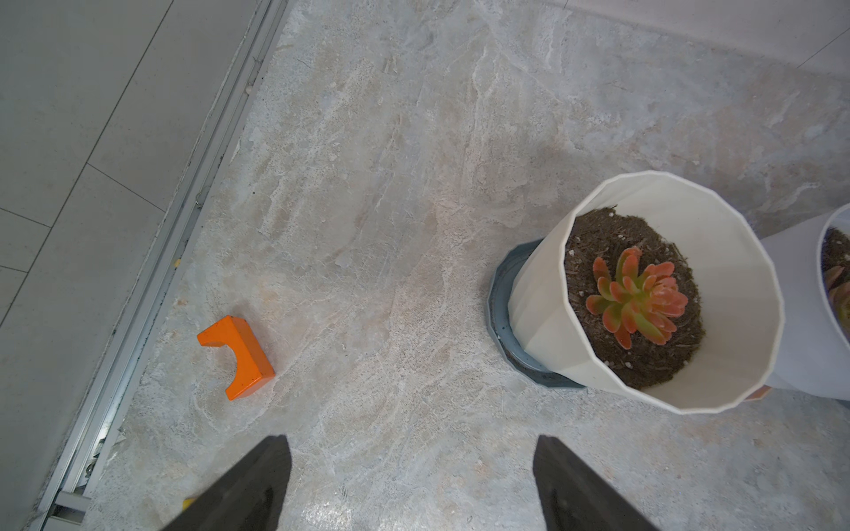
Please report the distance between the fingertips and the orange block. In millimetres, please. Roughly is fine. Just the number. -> 208
